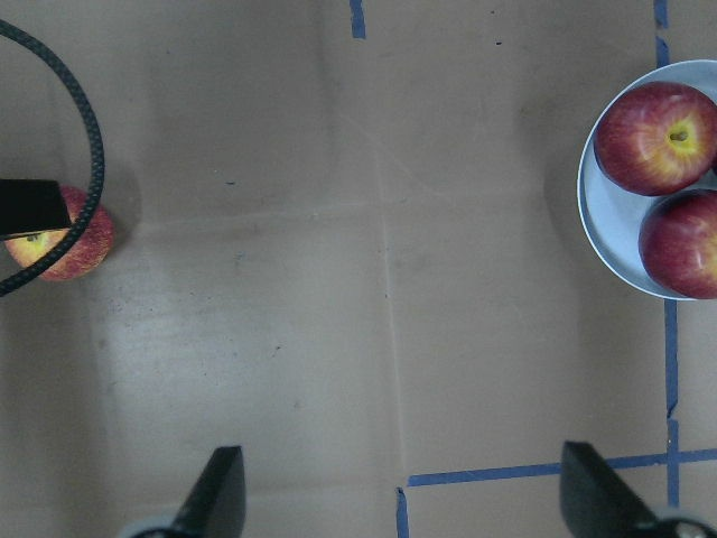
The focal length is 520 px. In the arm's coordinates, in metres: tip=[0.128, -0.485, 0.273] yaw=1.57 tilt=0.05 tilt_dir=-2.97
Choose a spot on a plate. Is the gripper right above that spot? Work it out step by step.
Plate: pixel (613, 212)
Where the gripper would land: (381, 321)
Error right in the picture ≈ 0.185 m
Error up in the picture ≈ 0.085 m
Picture right, in the arm's axes = (cos(yaw), sin(yaw)) = (cos(1.57), sin(1.57)) = (0.001, 1.000)
Picture up, in the arm's axes = (-sin(yaw), cos(yaw)) = (-1.000, 0.001)
Move = error right * picture right + error up * picture up = 0.185 * (0.001, 1.000) + 0.085 * (-1.000, 0.001) = (-0.085, 0.185) m
Target = tip + move = (0.128, -0.485) + (-0.085, 0.185) = (0.043, -0.300) m
Length of the move = sqrt((-0.085)^2 + 0.185^2) = 0.204 m
Lined up (within 0.02 m)? 0.204 >= 0.02, so no
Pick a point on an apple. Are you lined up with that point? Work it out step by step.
Apple: pixel (655, 137)
Where the gripper would land: (381, 321)
Error right in the picture ≈ 0.183 m
Error up in the picture ≈ 0.130 m
Picture right, in the arm's axes = (cos(yaw), sin(yaw)) = (cos(1.57), sin(1.57)) = (0.001, 1.000)
Picture up, in the arm's axes = (-sin(yaw), cos(yaw)) = (-1.000, 0.001)
Move = error right * picture right + error up * picture up = 0.183 * (0.001, 1.000) + 0.130 * (-1.000, 0.001) = (-0.130, 0.183) m
Target = tip + move = (0.128, -0.485) + (-0.130, 0.183) = (-0.002, -0.302) m
Length of the move = sqrt((-0.130)^2 + 0.183^2) = 0.224 m
Lined up (within 0.02 m)? 0.224 >= 0.02, so no
